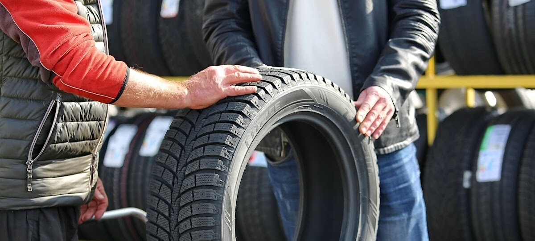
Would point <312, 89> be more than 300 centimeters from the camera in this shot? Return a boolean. false
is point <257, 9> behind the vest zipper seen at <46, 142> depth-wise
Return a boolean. true
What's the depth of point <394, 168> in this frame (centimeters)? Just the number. 197.7
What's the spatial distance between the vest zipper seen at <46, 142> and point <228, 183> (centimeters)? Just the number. 35.8
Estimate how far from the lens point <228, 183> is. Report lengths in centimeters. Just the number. 161.3
